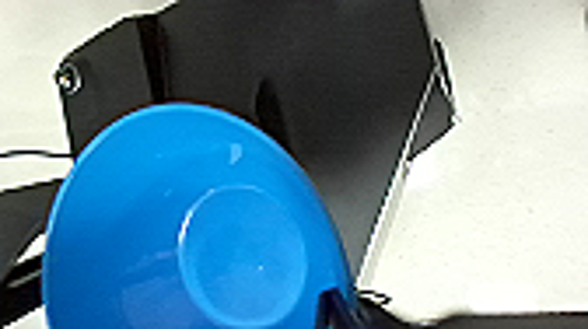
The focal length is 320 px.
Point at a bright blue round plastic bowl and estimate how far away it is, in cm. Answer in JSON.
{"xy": [194, 246], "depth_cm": 18.9}
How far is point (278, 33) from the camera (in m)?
0.44
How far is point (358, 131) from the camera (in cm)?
39.7
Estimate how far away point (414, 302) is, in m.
0.72
